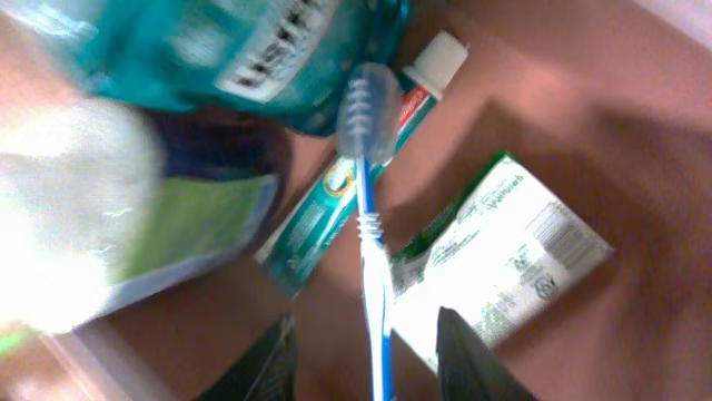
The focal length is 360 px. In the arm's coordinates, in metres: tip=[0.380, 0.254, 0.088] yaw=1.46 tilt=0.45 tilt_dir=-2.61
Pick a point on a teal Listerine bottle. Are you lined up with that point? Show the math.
Teal Listerine bottle: pixel (258, 57)
Spot straight below the gripper: (386, 281)
Offset right in the picture ≈ -0.025 m
Offset up in the picture ≈ 0.072 m
Picture right, in the arm's axes = (cos(yaw), sin(yaw)) = (cos(1.46), sin(1.46)) = (0.111, 0.994)
Picture up, in the arm's axes = (-sin(yaw), cos(yaw)) = (-0.994, 0.111)
Move = offset right * picture right + offset up * picture up = -0.025 * (0.111, 0.994) + 0.072 * (-0.994, 0.111) = (-0.074, -0.017) m
Goal = tip + move = (0.380, 0.254) + (-0.074, -0.017) = (0.306, 0.237) m
Distance to move = sqrt((-0.074)^2 + (-0.017)^2) = 0.076 m
Lined up (within 0.02 m)? 0.076 >= 0.02, so no
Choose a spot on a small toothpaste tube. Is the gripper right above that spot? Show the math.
Small toothpaste tube: pixel (293, 250)
Spot straight below the gripper: (386, 281)
Offset right in the picture ≈ -0.057 m
Offset up in the picture ≈ 0.002 m
Picture right, in the arm's axes = (cos(yaw), sin(yaw)) = (cos(1.46), sin(1.46)) = (0.111, 0.994)
Picture up, in the arm's axes = (-sin(yaw), cos(yaw)) = (-0.994, 0.111)
Move = offset right * picture right + offset up * picture up = -0.057 * (0.111, 0.994) + 0.002 * (-0.994, 0.111) = (-0.008, -0.056) m
Goal = tip + move = (0.380, 0.254) + (-0.008, -0.056) = (0.372, 0.198) m
Distance to move = sqrt((-0.008)^2 + (-0.056)^2) = 0.057 m
Lined up (within 0.02 m)? 0.057 >= 0.02, so no
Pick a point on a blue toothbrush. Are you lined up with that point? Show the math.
Blue toothbrush: pixel (372, 98)
Spot straight below the gripper: (386, 281)
Offset right in the picture ≈ -0.007 m
Offset up in the picture ≈ 0.071 m
Picture right, in the arm's axes = (cos(yaw), sin(yaw)) = (cos(1.46), sin(1.46)) = (0.111, 0.994)
Picture up, in the arm's axes = (-sin(yaw), cos(yaw)) = (-0.994, 0.111)
Move = offset right * picture right + offset up * picture up = -0.007 * (0.111, 0.994) + 0.071 * (-0.994, 0.111) = (-0.071, 0.001) m
Goal = tip + move = (0.380, 0.254) + (-0.071, 0.001) = (0.309, 0.255) m
Distance to move = sqrt((-0.071)^2 + 0.001^2) = 0.071 m
Lined up (within 0.02 m)? 0.071 >= 0.02, so no
